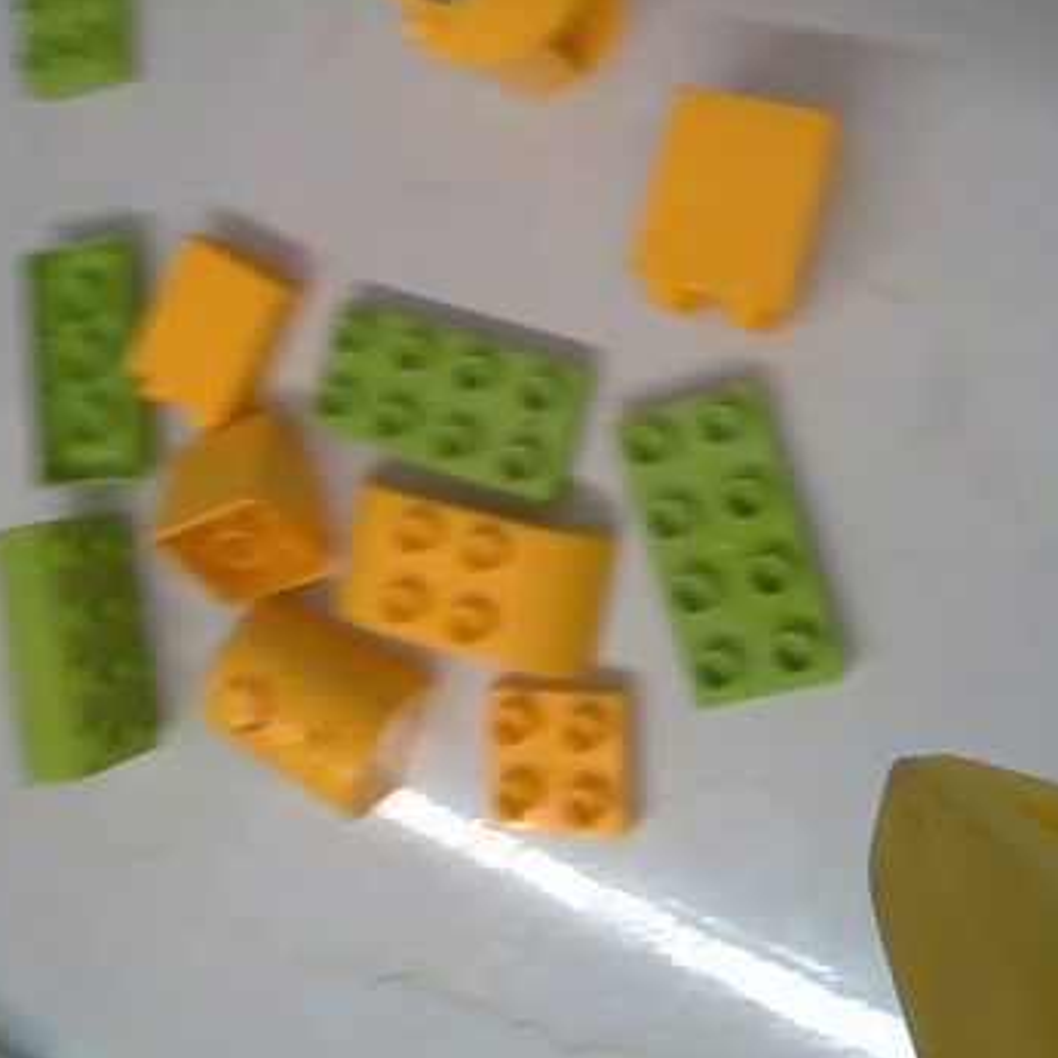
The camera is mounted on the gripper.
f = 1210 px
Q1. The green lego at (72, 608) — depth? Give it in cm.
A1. 29.8 cm

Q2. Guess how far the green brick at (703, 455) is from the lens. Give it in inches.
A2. 10.0 in

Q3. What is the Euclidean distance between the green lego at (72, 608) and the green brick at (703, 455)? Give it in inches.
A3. 6.2 in

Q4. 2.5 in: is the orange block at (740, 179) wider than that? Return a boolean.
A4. false

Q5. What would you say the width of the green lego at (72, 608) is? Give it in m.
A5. 0.035 m

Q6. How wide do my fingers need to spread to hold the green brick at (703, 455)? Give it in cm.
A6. 3.1 cm

